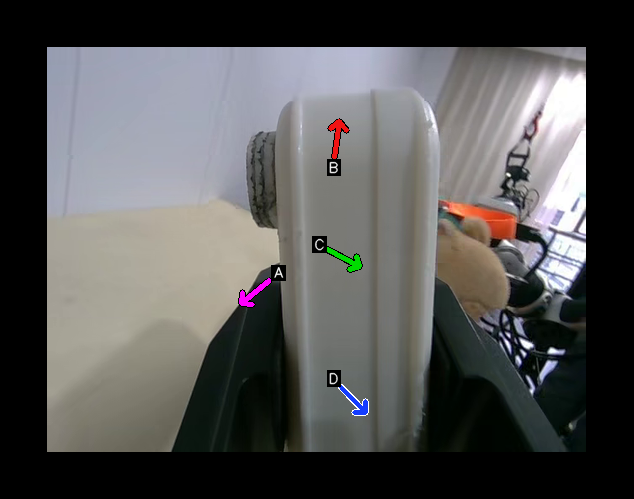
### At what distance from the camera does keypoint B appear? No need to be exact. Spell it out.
six centimetres

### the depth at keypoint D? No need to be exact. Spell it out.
six centimetres

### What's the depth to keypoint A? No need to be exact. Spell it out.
seven centimetres

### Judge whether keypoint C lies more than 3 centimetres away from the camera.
yep

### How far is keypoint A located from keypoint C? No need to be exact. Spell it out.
three centimetres

